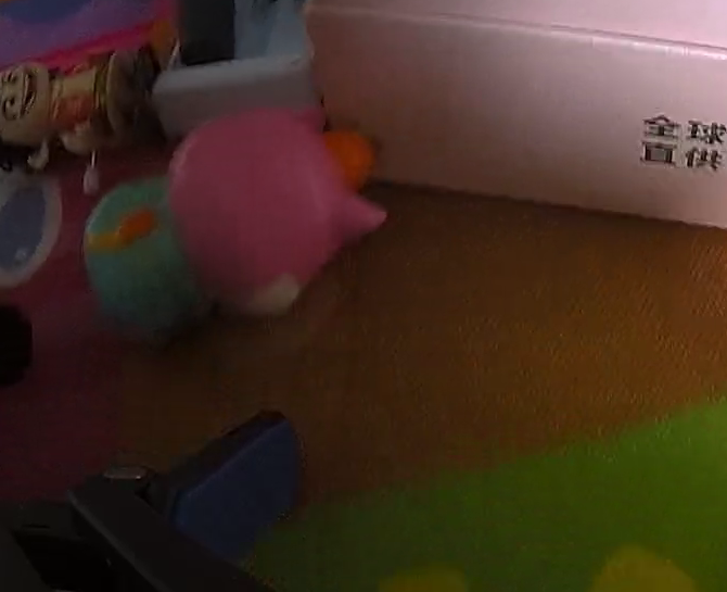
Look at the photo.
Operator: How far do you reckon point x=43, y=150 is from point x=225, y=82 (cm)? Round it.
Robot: 6 centimetres
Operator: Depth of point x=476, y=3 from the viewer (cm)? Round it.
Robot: 15 centimetres
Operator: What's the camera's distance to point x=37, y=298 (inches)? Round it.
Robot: 8 inches
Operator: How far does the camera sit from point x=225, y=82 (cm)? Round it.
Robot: 22 centimetres
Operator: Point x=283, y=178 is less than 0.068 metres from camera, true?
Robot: nope
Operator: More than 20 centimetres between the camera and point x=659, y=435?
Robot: nope
